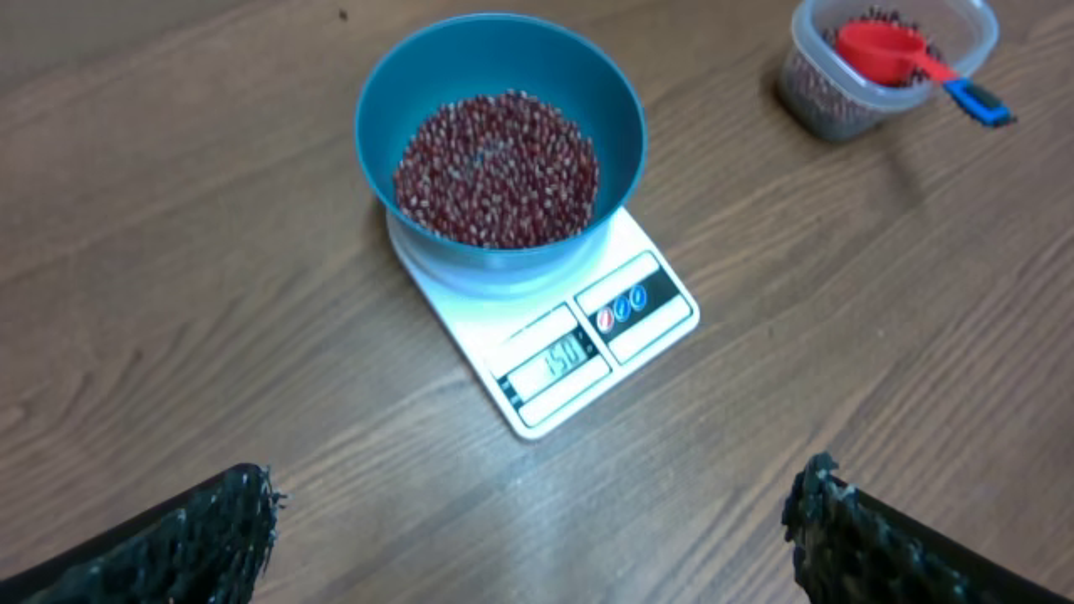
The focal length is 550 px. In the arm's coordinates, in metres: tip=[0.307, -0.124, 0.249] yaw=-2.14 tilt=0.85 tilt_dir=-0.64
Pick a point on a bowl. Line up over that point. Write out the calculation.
Bowl: pixel (490, 52)
Where the gripper would land: (497, 520)
Error right in the image ~ -0.018 m
Error up in the image ~ 0.283 m
Image right, in the arm's axes = (cos(yaw), sin(yaw)) = (cos(-2.14), sin(-2.14)) = (-0.539, -0.842)
Image up, in the arm's axes = (-sin(yaw), cos(yaw)) = (0.842, -0.539)
Move = error right * image right + error up * image up = -0.018 * (-0.539, -0.842) + 0.283 * (0.842, -0.539) = (0.248, -0.137) m
Goal = tip + move = (0.307, -0.124) + (0.248, -0.137) = (0.555, -0.261) m
Length of the move = sqrt(0.248**2 + (-0.137)**2) = 0.283 m
Already lined up (within 0.02 m)? 0.283 >= 0.02, so no
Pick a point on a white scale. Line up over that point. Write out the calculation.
White scale: pixel (557, 329)
Where the gripper would land: (497, 520)
Error right in the image ~ 0.034 m
Error up in the image ~ 0.116 m
Image right, in the arm's axes = (cos(yaw), sin(yaw)) = (cos(-2.14), sin(-2.14)) = (-0.539, -0.842)
Image up, in the arm's axes = (-sin(yaw), cos(yaw)) = (0.842, -0.539)
Move = error right * image right + error up * image up = 0.034 * (-0.539, -0.842) + 0.116 * (0.842, -0.539) = (0.079, -0.091) m
Goal = tip + move = (0.307, -0.124) + (0.079, -0.091) = (0.386, -0.215) m
Length of the move = sqrt(0.079**2 + (-0.091)**2) = 0.121 m
Already lined up (within 0.02 m)? 0.121 >= 0.02, so no
